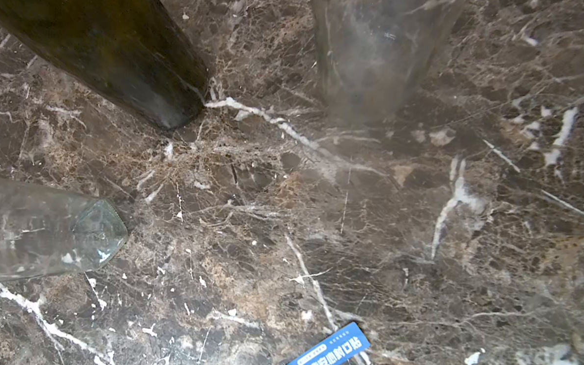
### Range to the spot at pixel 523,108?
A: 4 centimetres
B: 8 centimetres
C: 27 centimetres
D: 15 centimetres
C

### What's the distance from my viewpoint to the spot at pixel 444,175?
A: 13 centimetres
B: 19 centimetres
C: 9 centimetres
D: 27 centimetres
D

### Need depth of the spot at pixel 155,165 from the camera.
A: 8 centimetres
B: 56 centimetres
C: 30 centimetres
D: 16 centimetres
C

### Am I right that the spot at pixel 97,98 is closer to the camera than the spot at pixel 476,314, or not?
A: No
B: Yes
A

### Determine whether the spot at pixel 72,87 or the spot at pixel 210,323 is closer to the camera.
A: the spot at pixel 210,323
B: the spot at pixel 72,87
A

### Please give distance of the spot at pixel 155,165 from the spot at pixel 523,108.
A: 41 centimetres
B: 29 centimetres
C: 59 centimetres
B

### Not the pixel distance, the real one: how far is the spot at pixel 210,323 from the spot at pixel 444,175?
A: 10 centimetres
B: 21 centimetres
B

